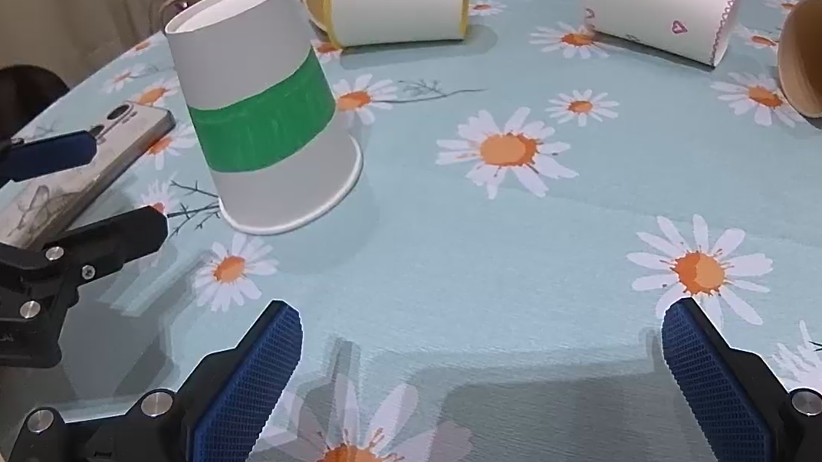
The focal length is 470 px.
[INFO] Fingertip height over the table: 0.02 metres
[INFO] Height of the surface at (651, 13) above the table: 0.03 metres
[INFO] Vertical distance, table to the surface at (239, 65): 0.07 metres
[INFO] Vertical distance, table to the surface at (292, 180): 0.02 metres
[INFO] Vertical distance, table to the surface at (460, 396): 0.00 metres
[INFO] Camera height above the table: 0.13 metres
